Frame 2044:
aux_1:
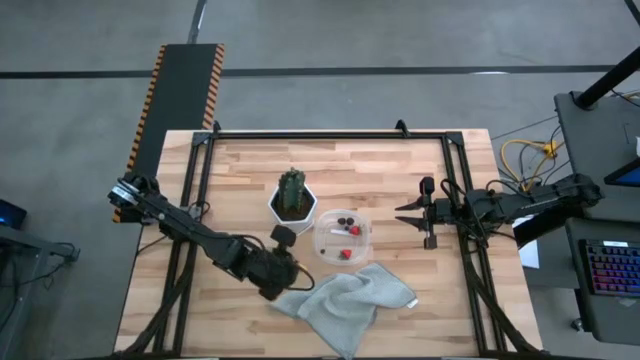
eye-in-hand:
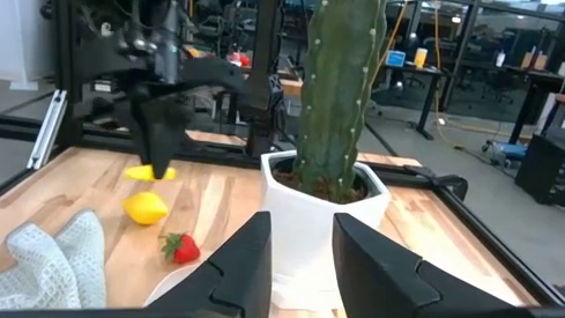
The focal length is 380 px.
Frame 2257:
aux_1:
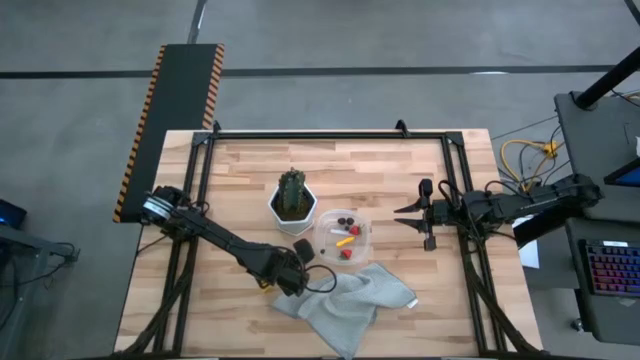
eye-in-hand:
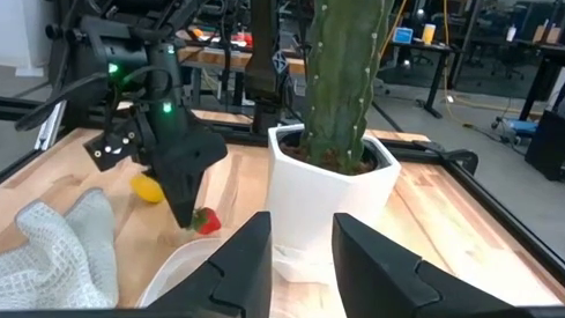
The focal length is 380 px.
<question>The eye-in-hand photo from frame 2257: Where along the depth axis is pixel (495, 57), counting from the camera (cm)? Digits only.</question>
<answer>474.3</answer>
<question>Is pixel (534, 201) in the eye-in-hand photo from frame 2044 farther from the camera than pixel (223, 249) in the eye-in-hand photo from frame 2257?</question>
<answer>Yes.</answer>
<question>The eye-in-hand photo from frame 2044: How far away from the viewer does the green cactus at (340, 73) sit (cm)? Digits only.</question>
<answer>35.0</answer>
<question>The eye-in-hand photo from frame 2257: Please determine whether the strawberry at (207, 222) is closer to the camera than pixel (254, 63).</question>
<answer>Yes.</answer>
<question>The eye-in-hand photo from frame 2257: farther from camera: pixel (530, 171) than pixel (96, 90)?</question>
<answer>Yes.</answer>
